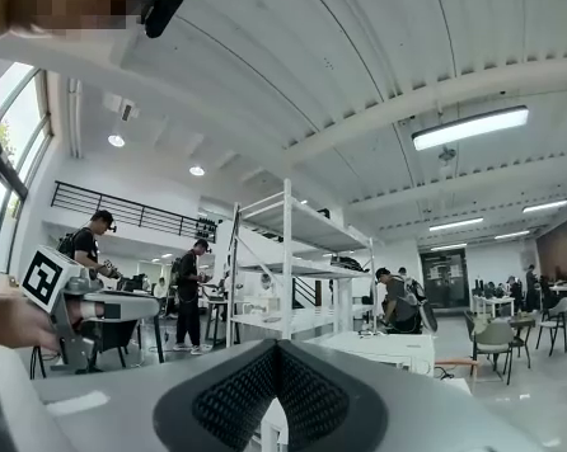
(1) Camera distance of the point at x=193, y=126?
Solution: 66.8in.
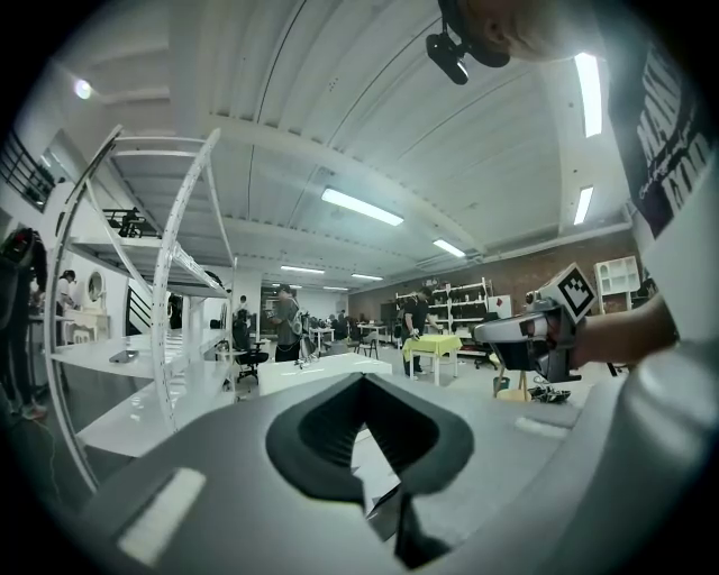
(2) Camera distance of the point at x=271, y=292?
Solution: 208.6in.
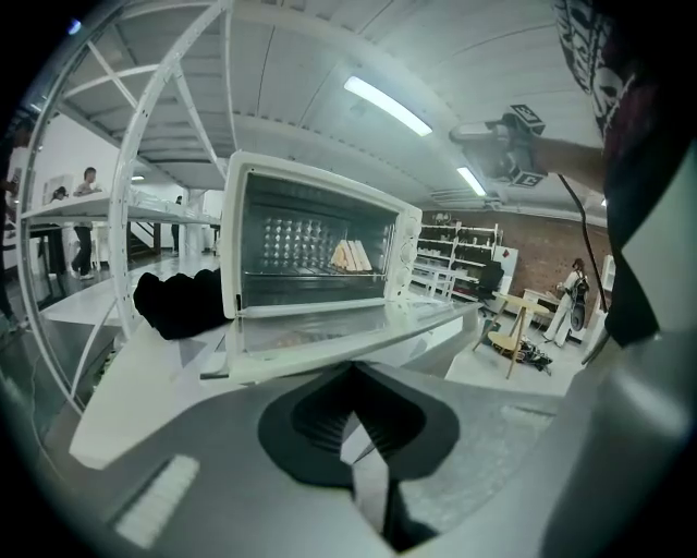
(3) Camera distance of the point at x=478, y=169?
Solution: 92.7in.
